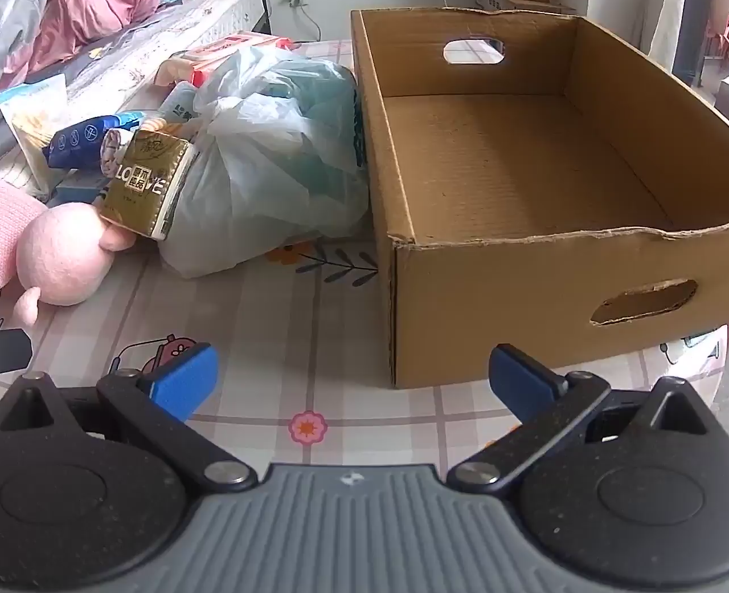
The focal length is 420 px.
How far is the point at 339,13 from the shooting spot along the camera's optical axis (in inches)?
68.06

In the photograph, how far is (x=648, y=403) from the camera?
0.232 ft

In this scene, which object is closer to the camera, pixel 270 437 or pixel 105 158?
pixel 270 437

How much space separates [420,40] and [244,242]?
0.324m

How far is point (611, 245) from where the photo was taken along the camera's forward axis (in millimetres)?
162

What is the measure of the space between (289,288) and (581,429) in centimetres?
25.5

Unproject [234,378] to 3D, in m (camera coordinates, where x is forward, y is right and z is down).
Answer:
(0.261, -0.082, 0.054)

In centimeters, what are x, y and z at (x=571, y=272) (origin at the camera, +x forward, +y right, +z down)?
(17.4, 9.2, -0.9)

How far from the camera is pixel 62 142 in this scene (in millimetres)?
331

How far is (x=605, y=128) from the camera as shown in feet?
1.336

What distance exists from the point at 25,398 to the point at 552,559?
0.323 ft

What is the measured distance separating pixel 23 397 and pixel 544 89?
58.5 centimetres

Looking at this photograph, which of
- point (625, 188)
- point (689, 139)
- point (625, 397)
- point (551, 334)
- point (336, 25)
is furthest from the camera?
point (336, 25)

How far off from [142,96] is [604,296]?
67.1cm

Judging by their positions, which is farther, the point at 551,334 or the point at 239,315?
the point at 239,315

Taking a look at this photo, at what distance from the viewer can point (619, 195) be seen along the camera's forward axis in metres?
0.352

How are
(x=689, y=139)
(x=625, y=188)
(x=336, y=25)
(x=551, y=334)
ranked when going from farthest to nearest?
1. (x=336, y=25)
2. (x=625, y=188)
3. (x=689, y=139)
4. (x=551, y=334)

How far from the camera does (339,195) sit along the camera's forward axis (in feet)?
0.926

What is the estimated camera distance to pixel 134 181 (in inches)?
10.74

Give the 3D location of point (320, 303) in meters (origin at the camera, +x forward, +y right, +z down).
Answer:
(0.297, -0.030, 0.005)

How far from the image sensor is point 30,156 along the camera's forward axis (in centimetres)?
34.3

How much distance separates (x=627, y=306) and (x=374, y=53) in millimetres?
387

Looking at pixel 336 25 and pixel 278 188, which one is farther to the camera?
pixel 336 25
